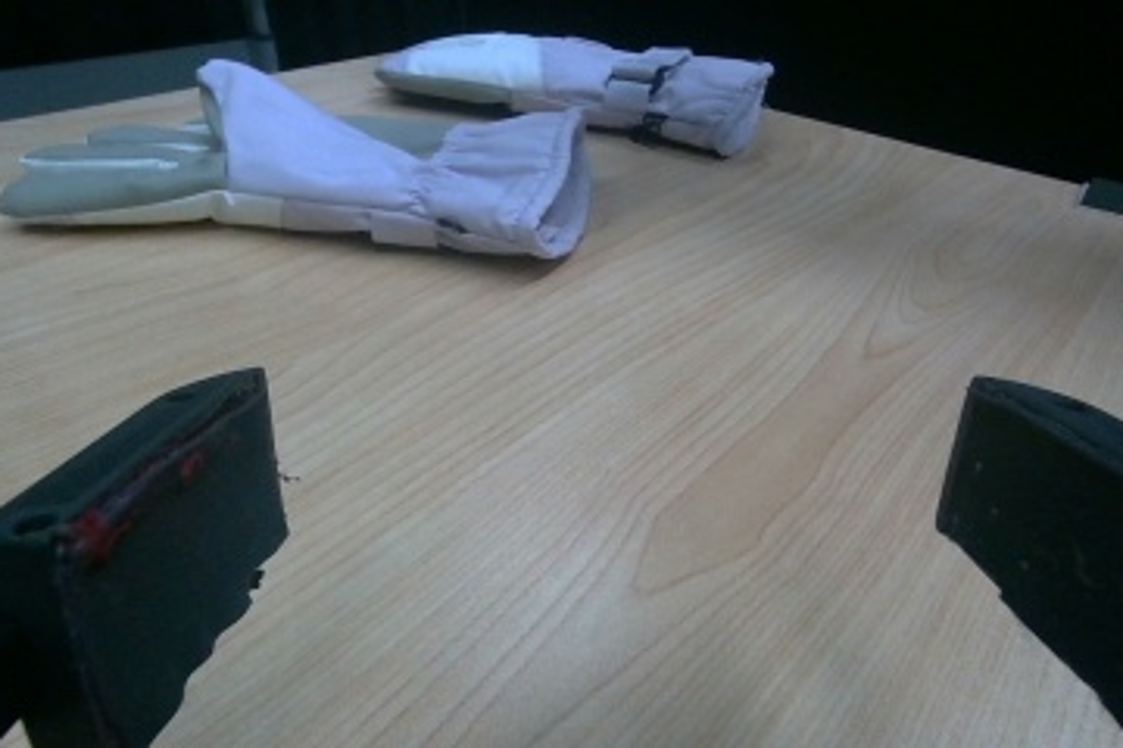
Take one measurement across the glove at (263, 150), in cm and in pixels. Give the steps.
Actual size ~ 23.3 cm
Edges: (89, 139), (587, 172)
Apparent size = sqrt((587 - 89)**2 + (172 - 139)**2) = 499 px
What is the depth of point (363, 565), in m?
0.16
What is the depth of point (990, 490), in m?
0.08
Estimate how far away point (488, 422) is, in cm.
19.6
